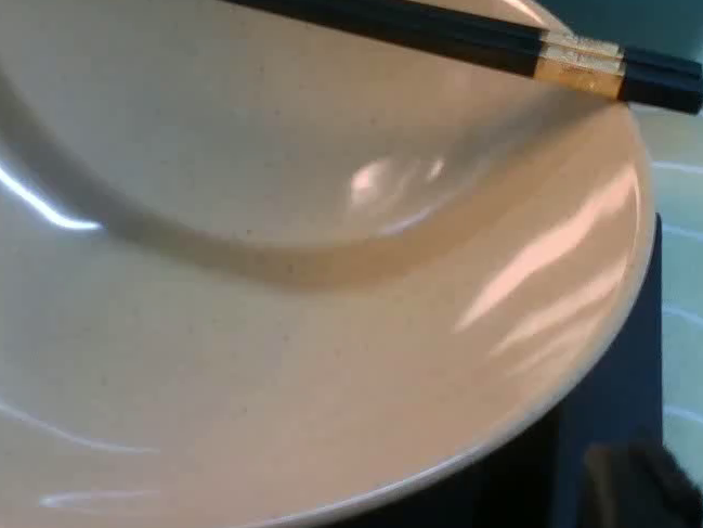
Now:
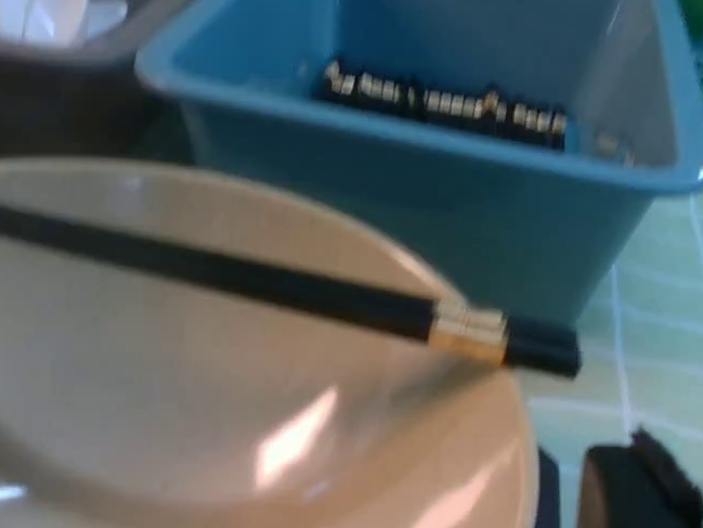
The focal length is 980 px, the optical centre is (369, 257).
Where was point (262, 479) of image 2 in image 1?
[348, 224]
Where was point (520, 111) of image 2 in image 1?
out of view
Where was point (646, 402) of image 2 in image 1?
out of view
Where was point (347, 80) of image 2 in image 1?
out of view
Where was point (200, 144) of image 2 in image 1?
out of view
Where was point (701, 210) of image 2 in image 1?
out of view
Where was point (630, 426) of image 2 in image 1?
out of view
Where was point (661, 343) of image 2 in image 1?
out of view
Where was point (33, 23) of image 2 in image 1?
out of view
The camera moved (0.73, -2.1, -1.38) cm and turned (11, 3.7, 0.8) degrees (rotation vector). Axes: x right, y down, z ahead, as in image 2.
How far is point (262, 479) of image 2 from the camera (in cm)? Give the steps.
In image 1: (348, 224)
Lens distortion: small
With the camera's turn undone = (348, 224) rotated by (-11, -3.7, -0.8) degrees = (285, 414)
Shift in y = 414 - 479 = -65 px
Pixels from centre = 414 - 257 = 157 px
Depth = (focal length * move down - pixels from centre * move ahead) / shift = (980 * (-2.1) - 157 * (-1.38)) / (-65) = (-2058 - (-216.66)) / (-65) = -1841.34 / (-65) = 28.3 cm
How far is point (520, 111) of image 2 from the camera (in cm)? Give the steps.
In image 1: out of view, so can't triangulate
Depth ≈ 58.0 cm
